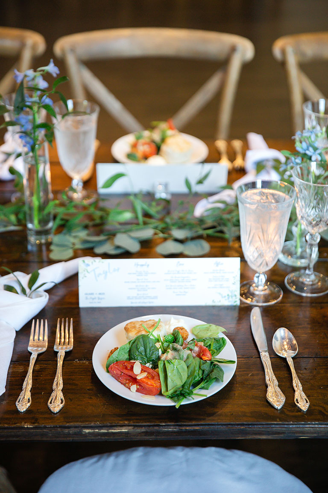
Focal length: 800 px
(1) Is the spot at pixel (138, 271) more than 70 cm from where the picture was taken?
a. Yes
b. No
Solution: a.
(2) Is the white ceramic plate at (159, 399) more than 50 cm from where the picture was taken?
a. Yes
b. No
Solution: a.
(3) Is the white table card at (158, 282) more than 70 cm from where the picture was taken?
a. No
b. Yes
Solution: b.
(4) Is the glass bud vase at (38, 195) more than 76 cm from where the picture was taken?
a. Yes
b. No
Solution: a.
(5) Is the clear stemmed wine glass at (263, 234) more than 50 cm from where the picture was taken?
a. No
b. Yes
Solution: b.
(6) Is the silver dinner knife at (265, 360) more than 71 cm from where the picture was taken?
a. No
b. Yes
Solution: b.
